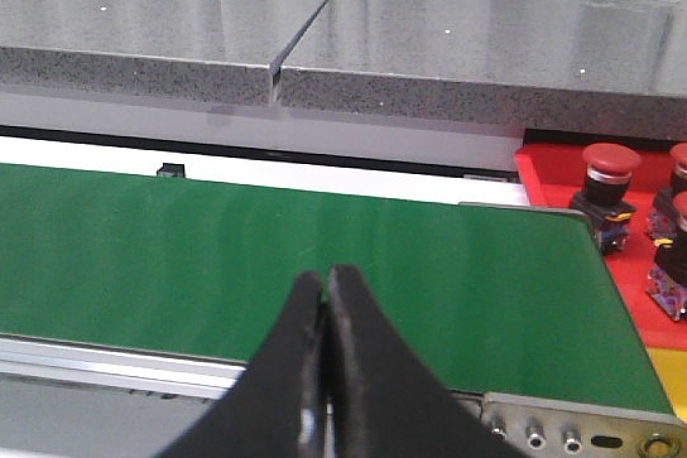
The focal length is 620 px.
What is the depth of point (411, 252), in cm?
33.6
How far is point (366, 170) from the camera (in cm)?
57.2
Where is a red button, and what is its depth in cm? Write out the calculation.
Pixel: (606, 157)
Opposite edges: (584, 158), (639, 158)
Size in the image = 639 - 584 = 55 px
Actual size ≈ 3.6 cm
Depth = focal length · actual size / size in the image = 620 · 3.6 / 55 = 40.6 cm
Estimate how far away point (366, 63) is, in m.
0.55
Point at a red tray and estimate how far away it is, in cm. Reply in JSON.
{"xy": [549, 168], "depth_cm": 54.5}
